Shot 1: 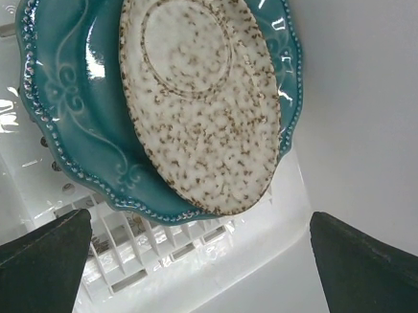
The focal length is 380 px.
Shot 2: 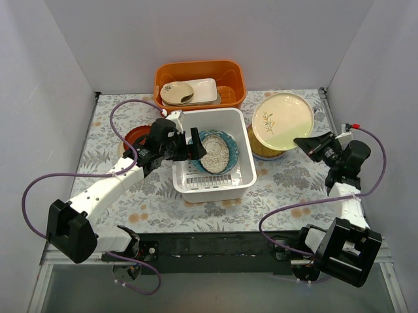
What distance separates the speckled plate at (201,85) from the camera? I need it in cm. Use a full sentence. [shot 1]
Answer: Seen from the camera, the speckled plate at (201,85) lies at a depth of 24.4 centimeters.
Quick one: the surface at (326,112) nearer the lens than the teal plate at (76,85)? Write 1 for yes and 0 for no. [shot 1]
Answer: 0
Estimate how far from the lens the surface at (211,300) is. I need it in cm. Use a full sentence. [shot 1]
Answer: The surface at (211,300) has a depth from the camera of 31.9 centimeters.
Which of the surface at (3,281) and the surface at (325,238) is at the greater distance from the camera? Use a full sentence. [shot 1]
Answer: For the surface at (3,281) versus the surface at (325,238), the deeper object is the surface at (325,238).
